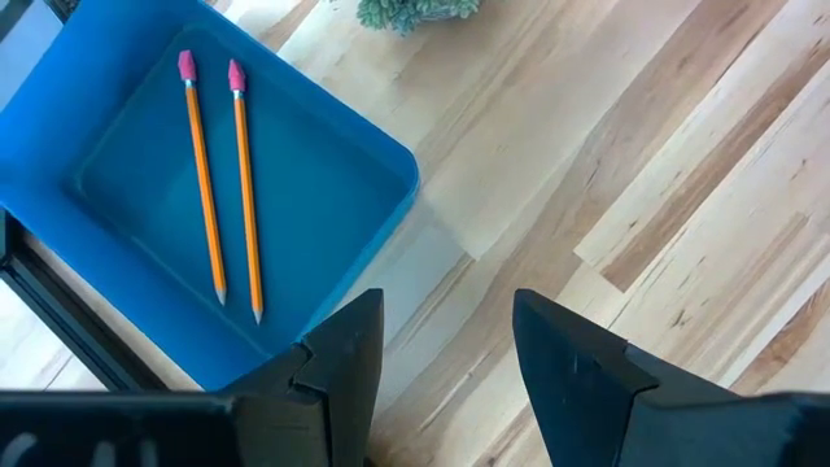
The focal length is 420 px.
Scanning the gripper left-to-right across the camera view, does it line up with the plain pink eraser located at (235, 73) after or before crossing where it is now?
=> before
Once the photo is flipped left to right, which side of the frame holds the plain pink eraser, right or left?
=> right
